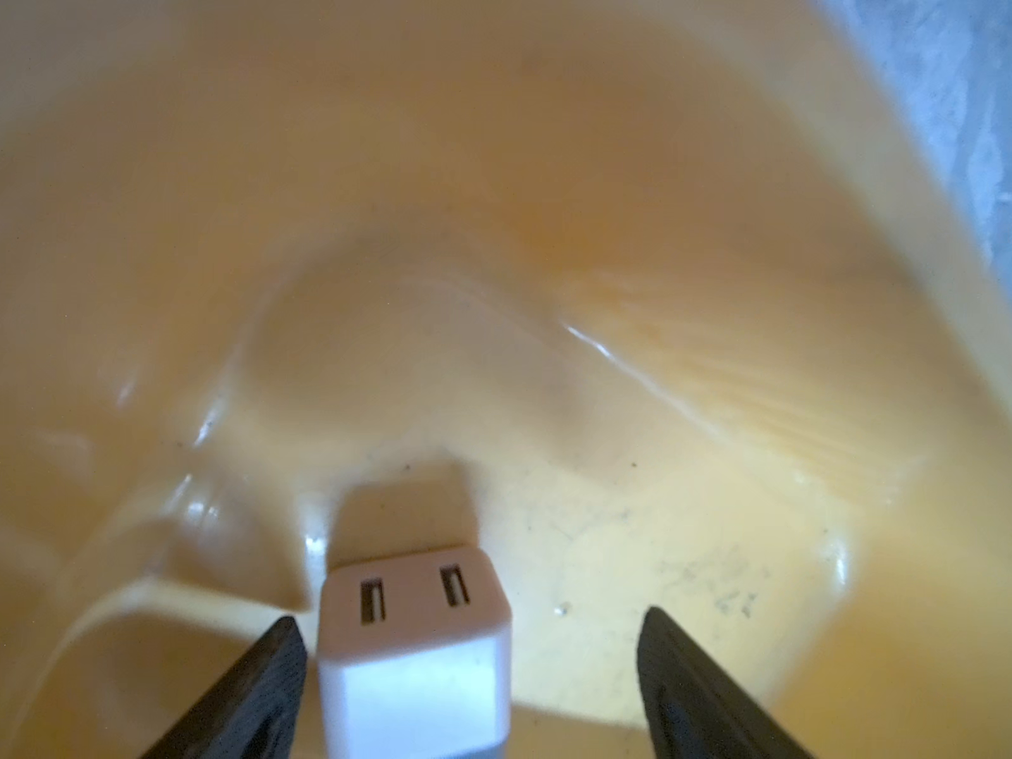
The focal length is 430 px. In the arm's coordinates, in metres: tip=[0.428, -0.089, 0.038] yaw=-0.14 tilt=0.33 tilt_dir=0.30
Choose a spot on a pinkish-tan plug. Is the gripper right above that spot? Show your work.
Pinkish-tan plug: pixel (412, 656)
Where the gripper would land: (472, 625)
Offset right in the image ≈ -0.015 m
Offset up in the image ≈ 0.007 m, ignoring height (the point only appears below the landing spot because of the viewpoint)
Image right, in the arm's axes = (cos(yaw), sin(yaw)) = (cos(-0.14), sin(-0.14)) = (0.990, -0.140)
Image up, in the arm's axes = (-sin(yaw), cos(yaw)) = (0.140, 0.990)
Move = offset right × image right + offset up × image up = -0.015 × (0.990, -0.140) + 0.007 × (0.140, 0.990) = (-0.014, 0.009) m
Target = tip + move = (0.428, -0.089) + (-0.014, 0.009) = (0.414, -0.080) m
Distance to move = √((-0.014)² + 0.009²) = 0.017 m
Lined up (within 0.02 m)? 0.017 < 0.02, so yes
